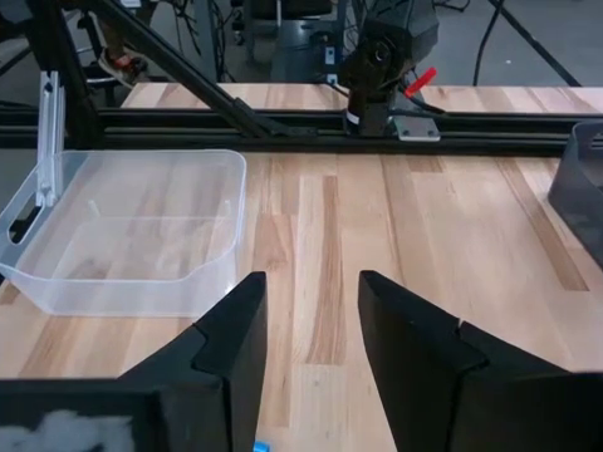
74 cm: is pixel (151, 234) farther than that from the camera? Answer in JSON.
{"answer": false}
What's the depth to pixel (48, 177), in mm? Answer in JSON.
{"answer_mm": 443}
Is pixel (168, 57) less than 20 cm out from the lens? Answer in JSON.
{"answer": false}
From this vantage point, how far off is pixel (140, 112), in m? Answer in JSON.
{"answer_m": 0.551}
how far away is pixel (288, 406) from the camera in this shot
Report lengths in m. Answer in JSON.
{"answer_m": 0.296}
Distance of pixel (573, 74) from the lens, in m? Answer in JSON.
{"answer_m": 2.567}
